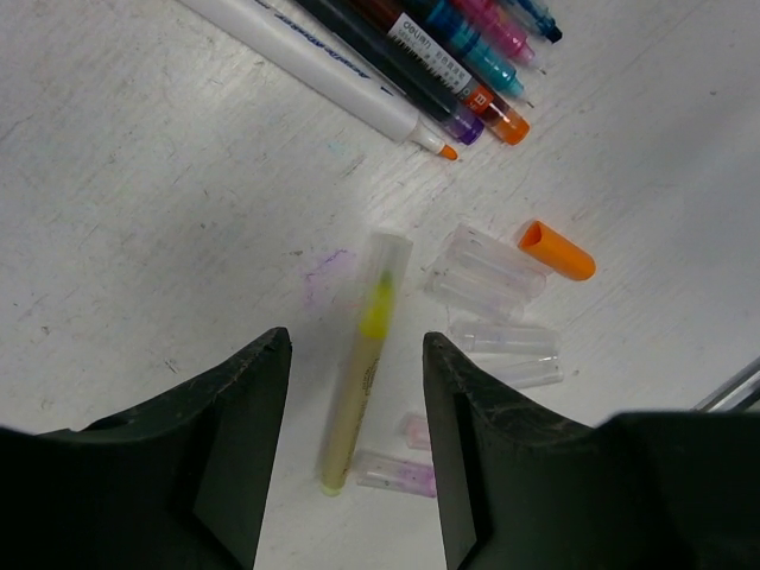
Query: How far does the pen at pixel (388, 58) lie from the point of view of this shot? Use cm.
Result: Its depth is about 14.7 centimetres.
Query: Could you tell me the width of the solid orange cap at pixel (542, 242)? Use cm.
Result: Roughly 1.2 centimetres.
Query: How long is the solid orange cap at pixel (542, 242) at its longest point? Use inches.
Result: Somewhere around 1.3 inches.
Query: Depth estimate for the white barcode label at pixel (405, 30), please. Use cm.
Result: Estimated at 14.3 centimetres.
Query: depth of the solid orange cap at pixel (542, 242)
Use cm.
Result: Roughly 17.7 centimetres.
